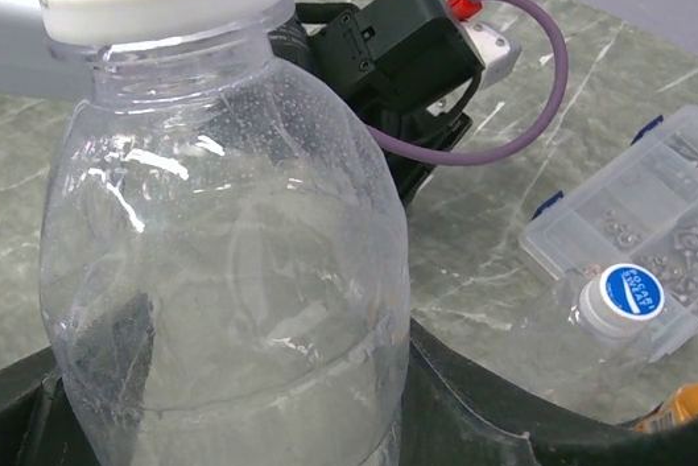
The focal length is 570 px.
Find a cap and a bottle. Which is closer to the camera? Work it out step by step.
Cap: pixel (620, 295), depth ≈ 27.0 cm
Bottle: pixel (224, 264), depth ≈ 8.1 cm
Compare the depths: 8.1 < 27.0
Closer: bottle
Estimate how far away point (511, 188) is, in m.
0.530
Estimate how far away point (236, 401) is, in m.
0.085
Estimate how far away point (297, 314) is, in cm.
8.6
